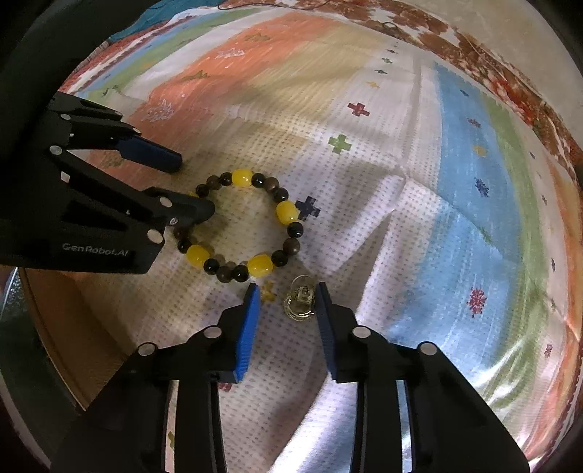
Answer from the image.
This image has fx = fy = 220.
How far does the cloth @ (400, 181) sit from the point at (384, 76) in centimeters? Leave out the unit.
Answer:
17.3
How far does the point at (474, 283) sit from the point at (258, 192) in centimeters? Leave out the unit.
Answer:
16.7
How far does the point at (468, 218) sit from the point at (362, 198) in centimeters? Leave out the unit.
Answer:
9.9
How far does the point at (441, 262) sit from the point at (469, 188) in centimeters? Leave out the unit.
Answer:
9.1
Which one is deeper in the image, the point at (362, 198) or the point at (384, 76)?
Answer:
point at (384, 76)
